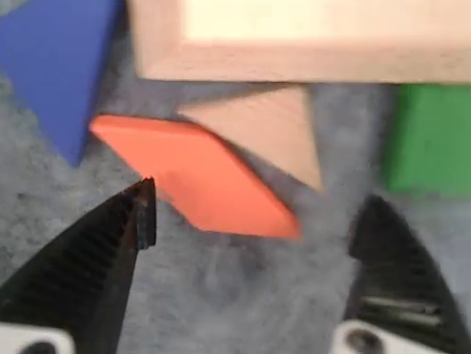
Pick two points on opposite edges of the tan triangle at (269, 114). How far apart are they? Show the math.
True span ≈ 2.3 cm
Endpoints: (249, 151), (286, 84)
Span in pixels = √((286 - 249)² + (151 - 84)²) = 77 px
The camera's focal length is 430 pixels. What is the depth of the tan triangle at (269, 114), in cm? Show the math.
Distance = focal length × true span / span in pixels = 430 × 2.3 / 77 = 12.8 cm
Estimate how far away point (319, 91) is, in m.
0.129
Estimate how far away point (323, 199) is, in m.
0.148
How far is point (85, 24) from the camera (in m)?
0.113
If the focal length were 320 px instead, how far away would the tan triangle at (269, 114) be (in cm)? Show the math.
Distance = focal length × true span / span in pixels = 320 × 2.3 / 77 = 9.6 cm
